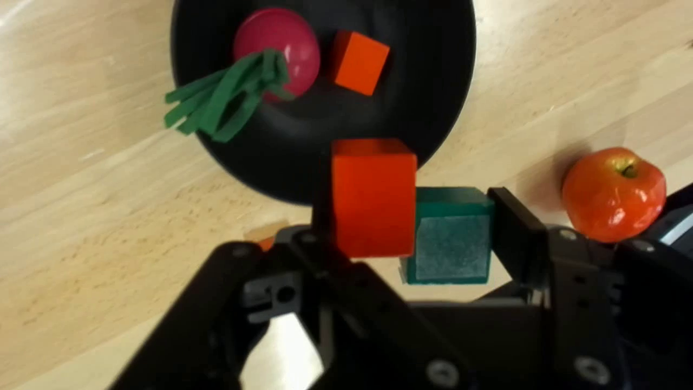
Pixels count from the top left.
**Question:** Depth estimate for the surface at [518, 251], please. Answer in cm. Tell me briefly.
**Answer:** The estimated depth of the surface at [518, 251] from the camera is 14.0 cm.

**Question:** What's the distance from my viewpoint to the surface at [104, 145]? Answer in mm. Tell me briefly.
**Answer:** The range from the camera to the surface at [104, 145] is 263 mm.

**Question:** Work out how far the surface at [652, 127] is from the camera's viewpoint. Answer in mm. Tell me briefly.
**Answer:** The estimated depth of the surface at [652, 127] from the camera is 396 mm.

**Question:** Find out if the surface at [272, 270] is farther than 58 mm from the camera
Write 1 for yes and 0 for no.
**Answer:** 1

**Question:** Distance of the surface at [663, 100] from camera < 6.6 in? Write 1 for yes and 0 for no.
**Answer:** 0

